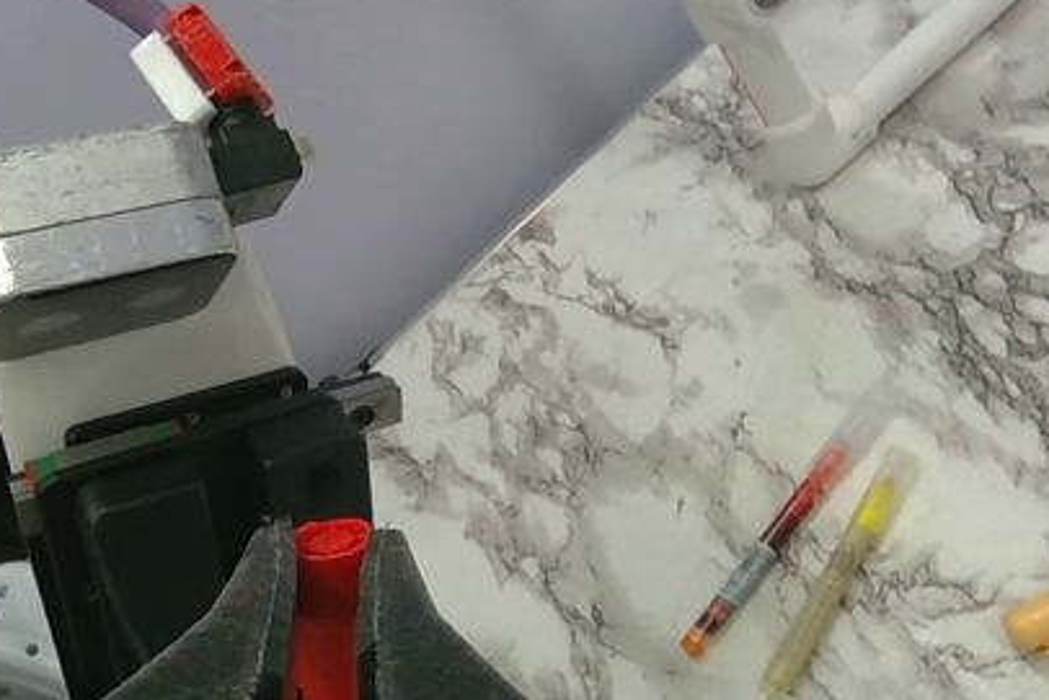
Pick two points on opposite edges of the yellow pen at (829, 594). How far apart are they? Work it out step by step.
Actual span ≈ 12.1 cm
Opposite edges: (772, 697), (908, 454)
Apparent span = √((908 − 772)² + (697 − 454)²) = 278 px
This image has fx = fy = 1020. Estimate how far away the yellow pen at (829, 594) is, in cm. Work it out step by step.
Depth = focal length × actual span ÷ apparent span = 1020 × 12.1 ÷ 278 = 44.4 cm
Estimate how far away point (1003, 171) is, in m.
0.48
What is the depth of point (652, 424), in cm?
53.1
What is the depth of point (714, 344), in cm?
53.4
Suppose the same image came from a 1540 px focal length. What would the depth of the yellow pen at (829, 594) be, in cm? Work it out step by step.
Depth = focal length × actual span ÷ apparent span = 1540 × 12.1 ÷ 278 = 67.0 cm
